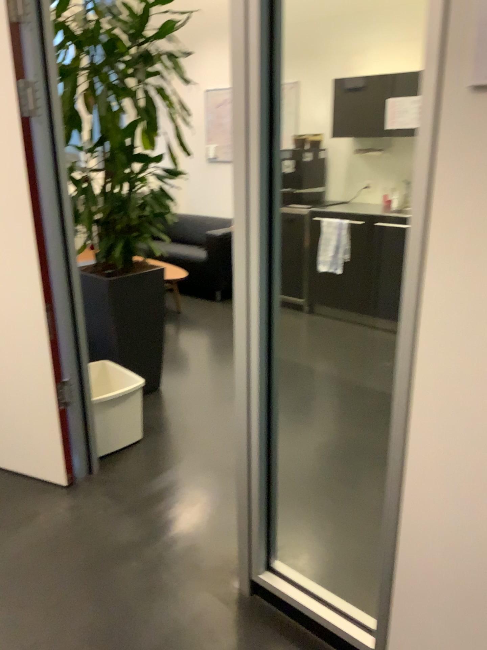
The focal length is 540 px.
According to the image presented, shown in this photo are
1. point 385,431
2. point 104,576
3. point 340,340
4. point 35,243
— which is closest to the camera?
point 104,576

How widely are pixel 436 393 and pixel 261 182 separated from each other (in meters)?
0.64

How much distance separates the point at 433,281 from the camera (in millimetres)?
1092

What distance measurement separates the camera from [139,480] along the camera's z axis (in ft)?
7.72

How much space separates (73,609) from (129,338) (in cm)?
154

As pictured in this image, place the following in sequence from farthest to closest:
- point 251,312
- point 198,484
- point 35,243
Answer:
point 198,484 → point 35,243 → point 251,312

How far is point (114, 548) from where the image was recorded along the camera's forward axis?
195cm

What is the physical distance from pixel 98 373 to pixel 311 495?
1.24 metres

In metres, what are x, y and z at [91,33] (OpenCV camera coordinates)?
(-0.69, -1.30, 2.48)

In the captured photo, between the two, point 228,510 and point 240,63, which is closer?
point 240,63

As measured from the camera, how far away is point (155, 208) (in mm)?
2799

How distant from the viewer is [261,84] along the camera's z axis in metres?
1.28

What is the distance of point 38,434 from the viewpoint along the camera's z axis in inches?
92.3

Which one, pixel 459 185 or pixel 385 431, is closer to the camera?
pixel 459 185

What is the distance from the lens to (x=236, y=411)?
291 centimetres

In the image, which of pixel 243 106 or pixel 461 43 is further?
pixel 243 106

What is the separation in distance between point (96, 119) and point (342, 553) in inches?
87.2

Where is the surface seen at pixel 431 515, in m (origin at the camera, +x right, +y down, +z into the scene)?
(0.43, 0.45, 1.23)

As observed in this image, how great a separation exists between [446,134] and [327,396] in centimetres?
226

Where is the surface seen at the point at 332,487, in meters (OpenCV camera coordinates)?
(0.38, 0.72, 2.31)

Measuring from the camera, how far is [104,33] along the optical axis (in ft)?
8.41

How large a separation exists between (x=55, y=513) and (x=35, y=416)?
0.42m

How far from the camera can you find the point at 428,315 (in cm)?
111
